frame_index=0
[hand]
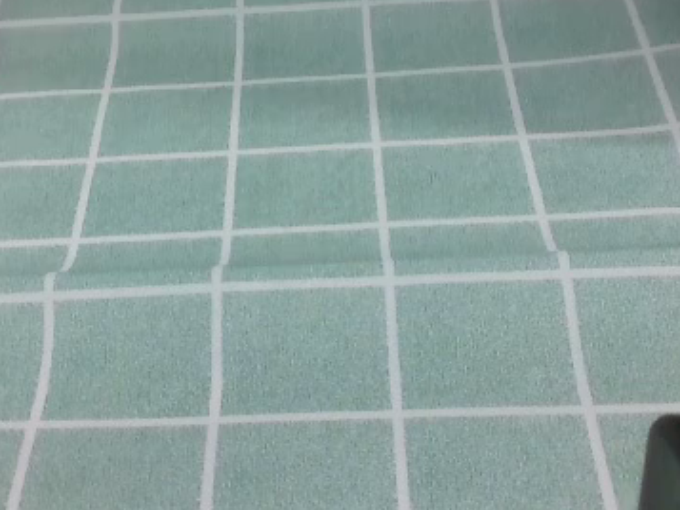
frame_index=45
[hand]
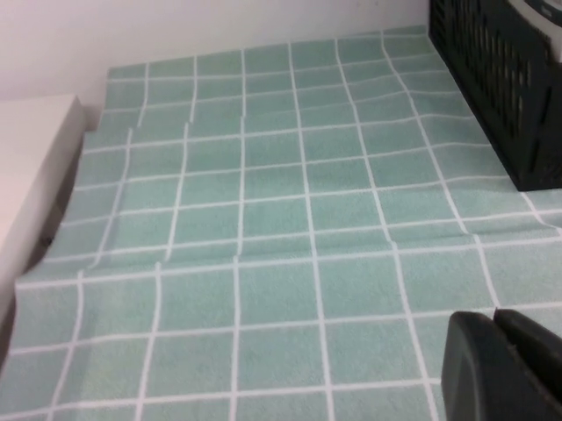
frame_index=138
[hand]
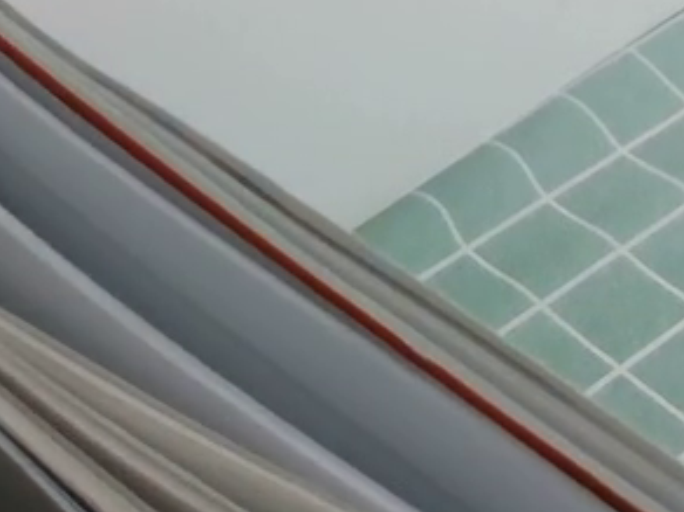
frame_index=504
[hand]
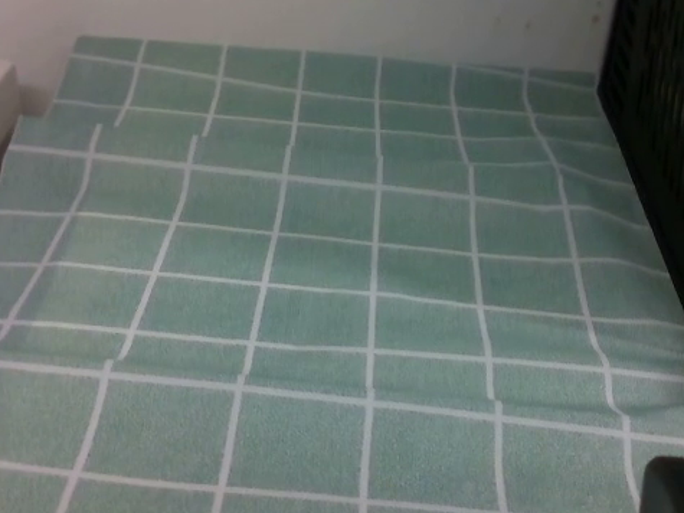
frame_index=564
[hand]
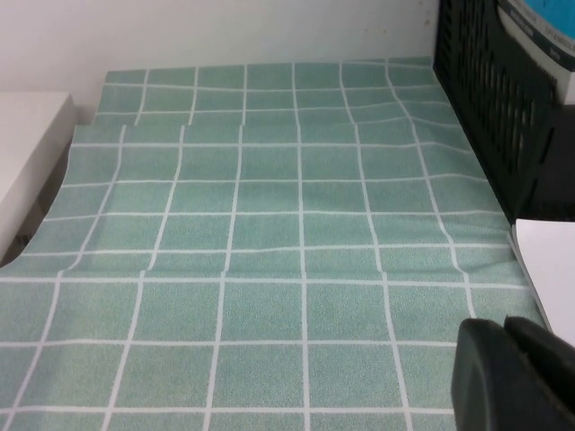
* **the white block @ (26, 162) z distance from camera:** 49cm.
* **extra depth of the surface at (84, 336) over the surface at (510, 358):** 24cm.
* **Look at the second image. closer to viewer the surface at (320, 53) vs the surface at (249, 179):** The surface at (249, 179).
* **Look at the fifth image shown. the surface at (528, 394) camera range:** 8cm.
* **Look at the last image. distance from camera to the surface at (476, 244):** 39cm.
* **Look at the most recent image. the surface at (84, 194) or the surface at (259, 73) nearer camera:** The surface at (84, 194).
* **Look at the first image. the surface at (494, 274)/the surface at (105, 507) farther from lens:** The surface at (494, 274).
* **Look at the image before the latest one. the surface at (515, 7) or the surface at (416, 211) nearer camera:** The surface at (416, 211).
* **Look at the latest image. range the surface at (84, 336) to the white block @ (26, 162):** 23cm.
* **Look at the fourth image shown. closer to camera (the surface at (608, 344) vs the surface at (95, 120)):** The surface at (608, 344).
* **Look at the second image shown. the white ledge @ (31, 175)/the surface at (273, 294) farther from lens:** The white ledge @ (31, 175).
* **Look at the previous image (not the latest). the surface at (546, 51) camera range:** 64cm.
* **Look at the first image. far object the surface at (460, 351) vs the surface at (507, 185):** The surface at (507, 185).
